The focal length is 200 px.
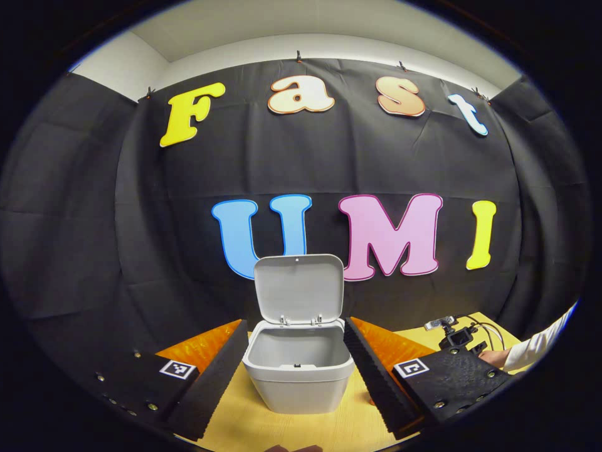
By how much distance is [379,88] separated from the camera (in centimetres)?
56.0

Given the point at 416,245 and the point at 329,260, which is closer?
the point at 329,260

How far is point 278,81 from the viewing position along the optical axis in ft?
1.967

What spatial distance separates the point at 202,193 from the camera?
2.111 ft

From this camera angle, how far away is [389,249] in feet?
1.952

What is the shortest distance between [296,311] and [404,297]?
16.53 inches

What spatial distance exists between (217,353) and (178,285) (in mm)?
800

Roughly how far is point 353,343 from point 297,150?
2.047ft

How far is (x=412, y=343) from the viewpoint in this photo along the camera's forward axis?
0.282 feet

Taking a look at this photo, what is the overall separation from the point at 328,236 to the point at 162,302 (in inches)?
29.97

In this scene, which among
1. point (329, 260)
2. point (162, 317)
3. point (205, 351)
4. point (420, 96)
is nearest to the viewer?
point (205, 351)

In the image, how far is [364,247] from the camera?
607mm

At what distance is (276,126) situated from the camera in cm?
61.5

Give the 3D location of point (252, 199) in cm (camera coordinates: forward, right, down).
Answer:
(63.4, -15.8, -9.7)

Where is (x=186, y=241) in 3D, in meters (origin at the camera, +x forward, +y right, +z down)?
(0.671, -0.433, 0.065)

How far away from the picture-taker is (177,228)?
0.668 meters

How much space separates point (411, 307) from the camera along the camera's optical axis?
0.613m

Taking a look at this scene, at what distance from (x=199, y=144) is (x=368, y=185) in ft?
2.058

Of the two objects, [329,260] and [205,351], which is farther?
[329,260]

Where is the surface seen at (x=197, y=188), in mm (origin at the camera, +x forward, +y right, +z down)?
(643, -372, -155)

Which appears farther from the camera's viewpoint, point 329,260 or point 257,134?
point 257,134

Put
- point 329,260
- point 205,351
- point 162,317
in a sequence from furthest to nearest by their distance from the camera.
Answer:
point 162,317
point 329,260
point 205,351

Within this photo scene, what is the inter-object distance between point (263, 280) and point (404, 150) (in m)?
0.618
